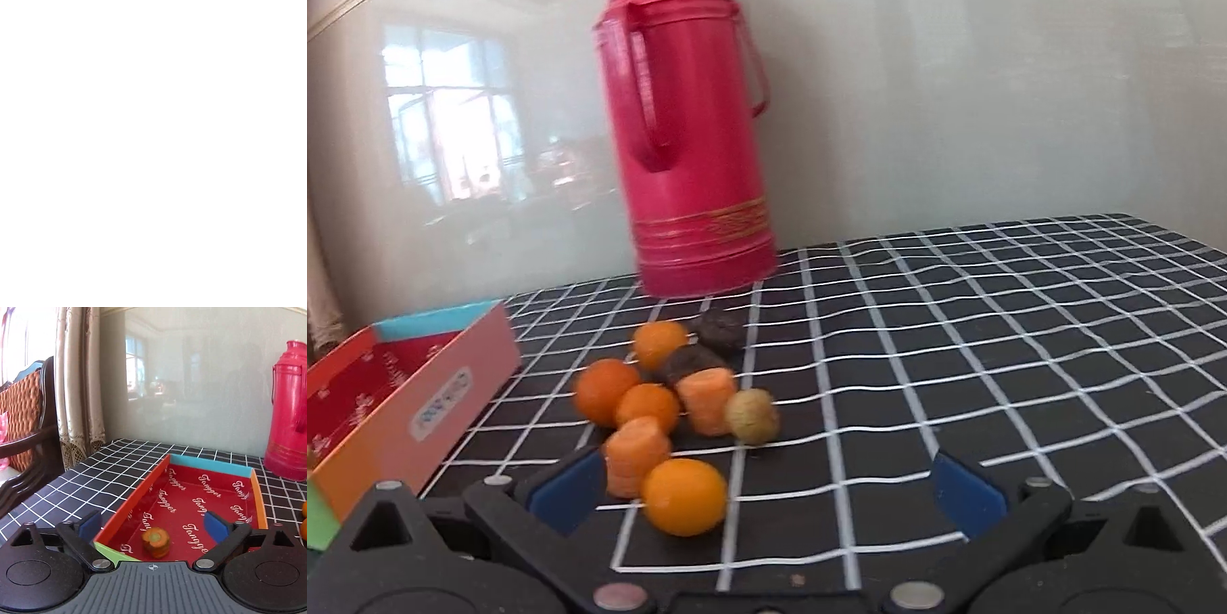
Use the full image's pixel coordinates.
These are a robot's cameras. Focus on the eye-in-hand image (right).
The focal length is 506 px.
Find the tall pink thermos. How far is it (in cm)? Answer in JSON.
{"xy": [695, 131], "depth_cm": 41.1}
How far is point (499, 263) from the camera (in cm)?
59.6
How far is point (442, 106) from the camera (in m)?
0.52
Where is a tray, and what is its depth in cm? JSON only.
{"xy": [445, 408], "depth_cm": 26.2}
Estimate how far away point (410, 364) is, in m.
0.37
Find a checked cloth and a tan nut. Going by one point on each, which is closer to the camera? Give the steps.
Checked cloth: pixel (1020, 347), depth ≈ 28.4 cm
Tan nut: pixel (753, 414), depth ≈ 23.0 cm
Compare the depths: 23.0 < 28.4
Answer: tan nut
